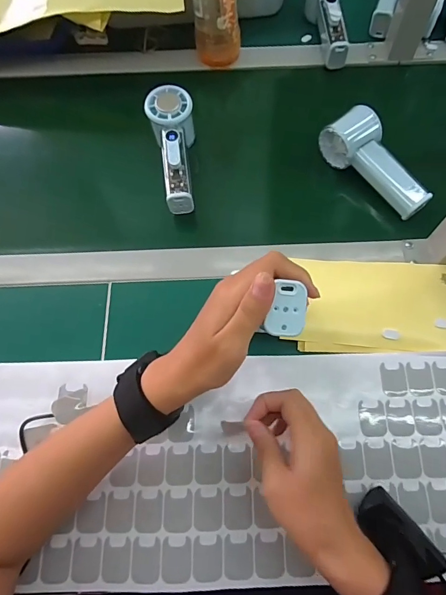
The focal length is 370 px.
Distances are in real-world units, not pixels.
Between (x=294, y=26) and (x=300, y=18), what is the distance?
0.014m

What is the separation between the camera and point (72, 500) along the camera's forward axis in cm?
30.5

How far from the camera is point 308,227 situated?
3.472 feet

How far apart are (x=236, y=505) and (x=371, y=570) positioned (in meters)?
0.122

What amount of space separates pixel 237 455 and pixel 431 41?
2.109ft

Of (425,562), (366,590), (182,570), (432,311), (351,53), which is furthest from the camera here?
(351,53)

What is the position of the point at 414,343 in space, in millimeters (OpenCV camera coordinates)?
(204, 49, 379)

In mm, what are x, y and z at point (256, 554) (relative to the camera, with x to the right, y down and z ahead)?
(30, 225, 319)

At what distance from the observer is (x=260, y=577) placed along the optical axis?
313 mm

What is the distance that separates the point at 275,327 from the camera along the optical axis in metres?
0.259

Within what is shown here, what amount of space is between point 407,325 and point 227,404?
0.210 meters

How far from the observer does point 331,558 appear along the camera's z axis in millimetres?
253

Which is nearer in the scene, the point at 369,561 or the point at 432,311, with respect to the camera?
the point at 369,561

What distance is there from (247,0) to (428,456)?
0.628 meters

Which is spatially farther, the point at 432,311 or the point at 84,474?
the point at 432,311

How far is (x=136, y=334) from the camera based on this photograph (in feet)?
1.424

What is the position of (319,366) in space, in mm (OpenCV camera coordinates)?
(100, 72, 375)

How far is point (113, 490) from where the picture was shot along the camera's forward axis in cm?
34.5

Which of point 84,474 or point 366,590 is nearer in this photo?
point 366,590

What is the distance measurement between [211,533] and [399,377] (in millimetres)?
231

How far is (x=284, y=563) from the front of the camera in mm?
315

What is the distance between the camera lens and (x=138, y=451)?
1.156 feet

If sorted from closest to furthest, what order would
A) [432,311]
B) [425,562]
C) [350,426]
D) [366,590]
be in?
[366,590] → [425,562] → [350,426] → [432,311]
